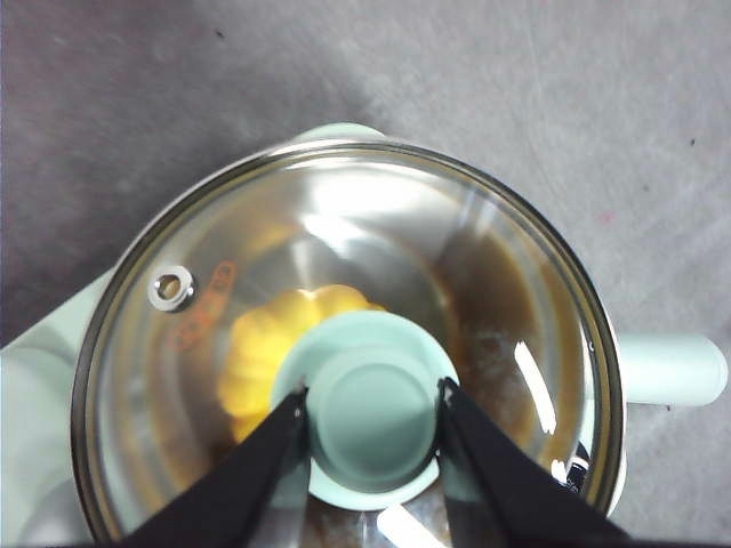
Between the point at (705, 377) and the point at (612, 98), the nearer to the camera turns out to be the point at (705, 377).
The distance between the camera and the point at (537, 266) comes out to 162 mm.
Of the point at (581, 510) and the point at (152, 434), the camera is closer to the point at (581, 510).
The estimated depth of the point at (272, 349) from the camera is 155 mm.
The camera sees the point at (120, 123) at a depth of 294 mm.
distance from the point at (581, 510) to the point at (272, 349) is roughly 102 mm
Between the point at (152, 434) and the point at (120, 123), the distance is 213 mm.
